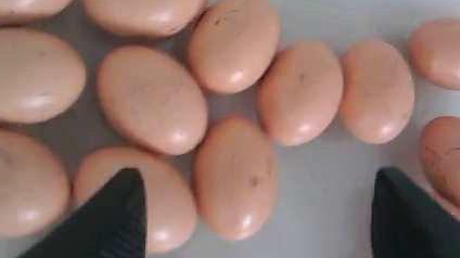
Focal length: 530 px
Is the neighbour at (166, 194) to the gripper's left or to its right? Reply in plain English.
Measured against the claw, the neighbour at (166, 194) lies left.

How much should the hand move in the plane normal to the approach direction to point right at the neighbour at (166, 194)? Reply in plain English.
To center the neighbour at (166, 194) on the tool axis, the gripper moves 40 mm left and 57 mm down.

